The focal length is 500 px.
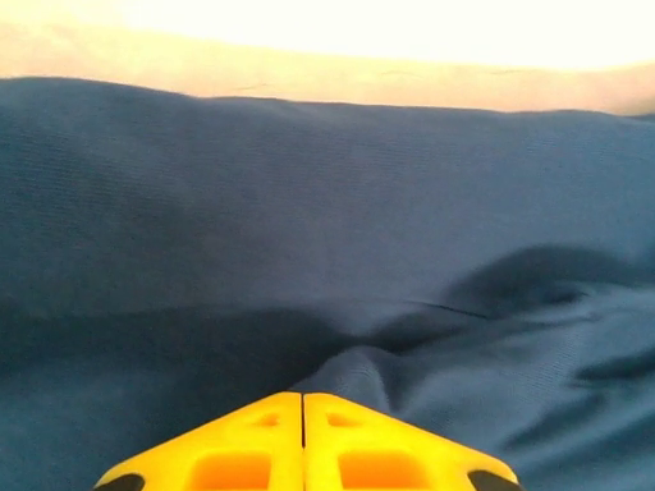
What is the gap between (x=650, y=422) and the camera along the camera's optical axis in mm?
207

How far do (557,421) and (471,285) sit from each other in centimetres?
7.3

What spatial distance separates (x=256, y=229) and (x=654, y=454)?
7.88 inches

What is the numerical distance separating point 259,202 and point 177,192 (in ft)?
0.055

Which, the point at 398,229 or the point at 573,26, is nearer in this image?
the point at 398,229

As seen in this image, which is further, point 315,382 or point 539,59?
point 539,59

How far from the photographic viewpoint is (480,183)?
12.8 centimetres

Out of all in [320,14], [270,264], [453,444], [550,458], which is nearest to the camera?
[453,444]

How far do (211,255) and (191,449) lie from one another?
4.1cm

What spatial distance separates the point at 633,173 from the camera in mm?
157

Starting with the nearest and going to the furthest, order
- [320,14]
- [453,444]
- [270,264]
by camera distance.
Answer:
[453,444]
[270,264]
[320,14]

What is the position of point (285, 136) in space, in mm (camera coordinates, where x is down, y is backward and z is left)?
(-23, -103, 9)

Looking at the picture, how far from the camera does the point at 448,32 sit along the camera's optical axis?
0.490 feet

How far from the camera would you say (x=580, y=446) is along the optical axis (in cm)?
18.9

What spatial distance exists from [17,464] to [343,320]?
0.077 m

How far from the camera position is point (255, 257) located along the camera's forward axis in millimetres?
105

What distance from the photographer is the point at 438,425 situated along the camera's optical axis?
14.0cm

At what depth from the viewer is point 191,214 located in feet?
0.313

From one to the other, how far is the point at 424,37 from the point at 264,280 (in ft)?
0.289

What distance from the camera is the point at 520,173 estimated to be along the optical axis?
0.135 metres

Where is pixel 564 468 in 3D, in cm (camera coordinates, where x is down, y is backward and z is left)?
(8.1, -18.8, -8.6)

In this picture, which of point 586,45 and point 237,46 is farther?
point 586,45

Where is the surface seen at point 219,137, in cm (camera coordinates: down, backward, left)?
(-2.1, -9.8, 2.1)
